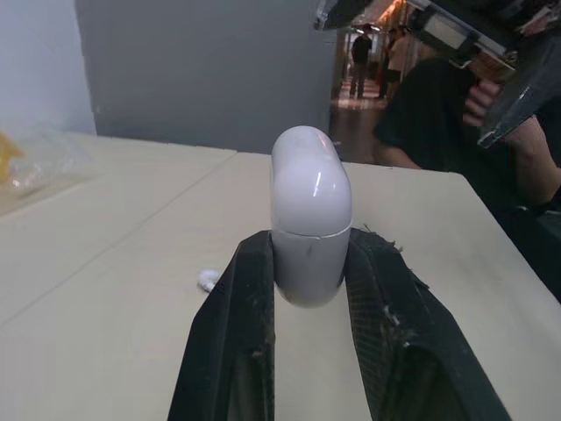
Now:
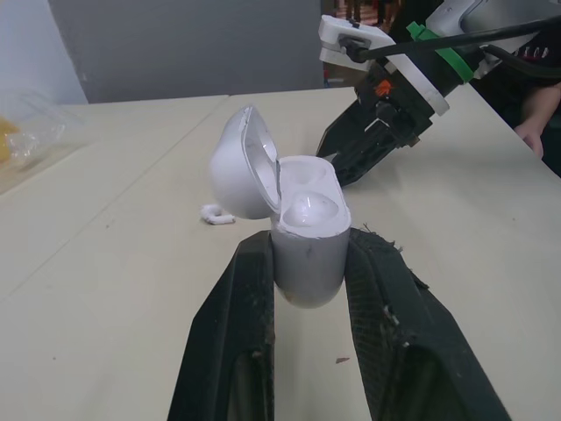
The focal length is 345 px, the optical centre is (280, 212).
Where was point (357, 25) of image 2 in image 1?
moved
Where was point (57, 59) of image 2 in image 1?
[76, 91]
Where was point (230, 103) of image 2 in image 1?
[236, 159]
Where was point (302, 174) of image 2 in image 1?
moved
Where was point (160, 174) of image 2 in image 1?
[160, 222]
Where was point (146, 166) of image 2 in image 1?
[147, 212]
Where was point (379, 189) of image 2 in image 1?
hidden
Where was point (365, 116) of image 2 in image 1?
moved
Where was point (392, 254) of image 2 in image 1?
on the gripper
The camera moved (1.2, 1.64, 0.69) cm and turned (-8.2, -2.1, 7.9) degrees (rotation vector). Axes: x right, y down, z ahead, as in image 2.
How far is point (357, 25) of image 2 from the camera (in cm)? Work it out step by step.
Same point in image 1: it moved, so can't triangulate
Estimated depth ~ 23.6 cm
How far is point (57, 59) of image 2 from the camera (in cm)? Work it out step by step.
Same point in image 1: (76, 91)
Lens distortion: small
Without the rotation = (76, 91) rotated by (8.2, 2.1, -7.9) degrees = (63, 66)
Parallax in y = 66 - 59 = 7 px, too small to triangulate
Estimated depth ~ 79.4 cm
